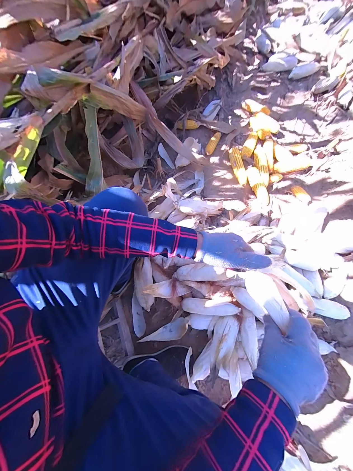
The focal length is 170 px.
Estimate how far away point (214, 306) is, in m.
0.555
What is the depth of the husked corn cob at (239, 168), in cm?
78.9
